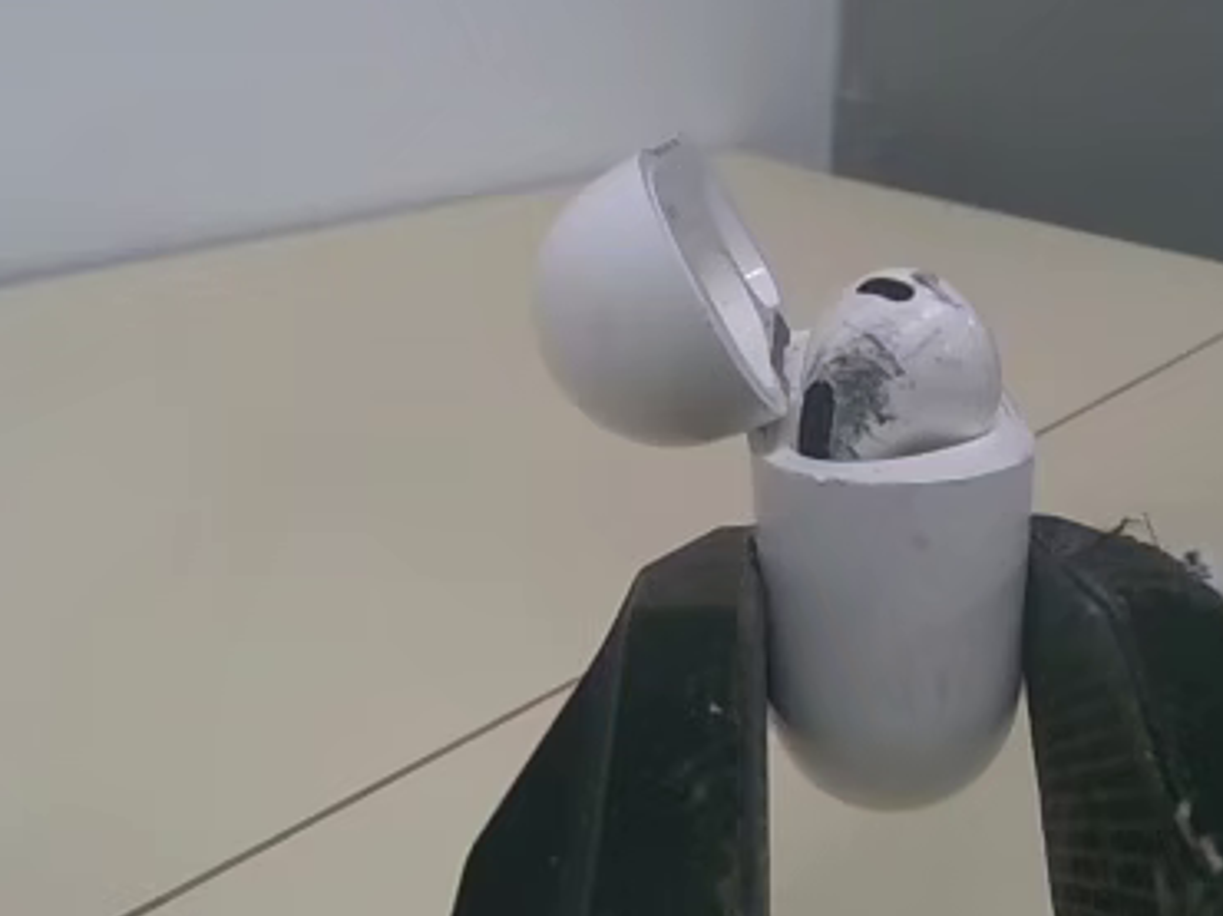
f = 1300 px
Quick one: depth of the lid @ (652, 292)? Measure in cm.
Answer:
9 cm or so.
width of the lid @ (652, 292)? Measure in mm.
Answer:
I'd put it at 17 mm.
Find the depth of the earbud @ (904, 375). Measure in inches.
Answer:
3 in or so.
